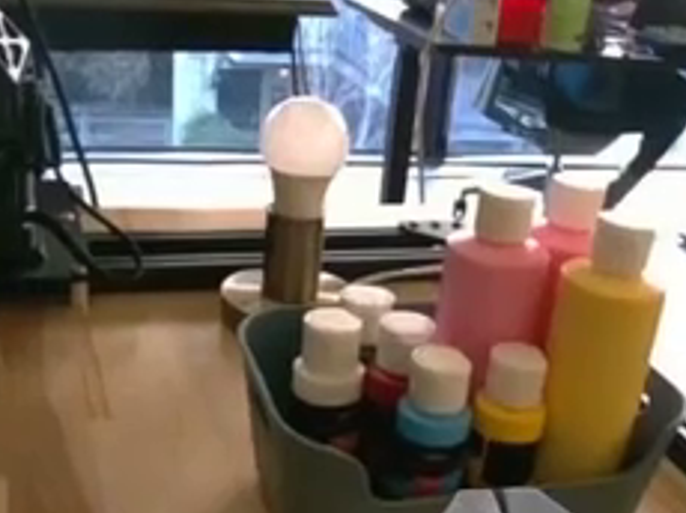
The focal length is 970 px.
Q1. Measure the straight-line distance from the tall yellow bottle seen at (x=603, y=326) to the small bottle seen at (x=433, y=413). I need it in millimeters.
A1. 85

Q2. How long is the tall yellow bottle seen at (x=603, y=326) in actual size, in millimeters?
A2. 125

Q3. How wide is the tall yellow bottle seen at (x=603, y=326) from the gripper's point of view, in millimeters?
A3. 47

